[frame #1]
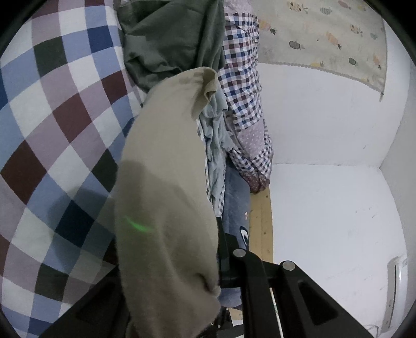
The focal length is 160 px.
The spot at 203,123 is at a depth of 42.1 centimeters.
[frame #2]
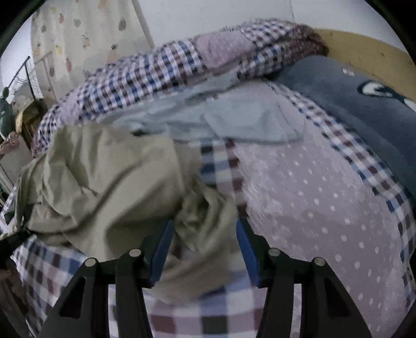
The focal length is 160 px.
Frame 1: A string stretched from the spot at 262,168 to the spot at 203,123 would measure 82.0 centimeters.
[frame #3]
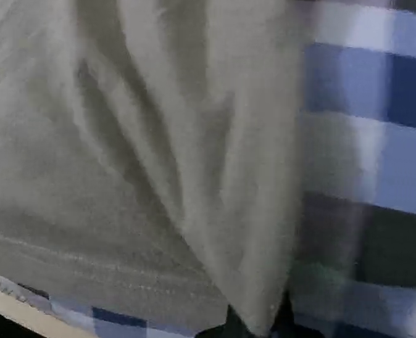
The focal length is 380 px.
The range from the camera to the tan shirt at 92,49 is 13.2 centimeters.
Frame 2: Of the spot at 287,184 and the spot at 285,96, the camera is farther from the spot at 285,96.
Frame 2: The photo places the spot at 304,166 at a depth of 24.3 centimeters.
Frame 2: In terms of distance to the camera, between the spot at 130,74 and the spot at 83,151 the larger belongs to the spot at 130,74.
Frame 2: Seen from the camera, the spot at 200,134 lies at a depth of 33.1 centimeters.
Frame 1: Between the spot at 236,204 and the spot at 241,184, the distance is 19.7 centimeters.
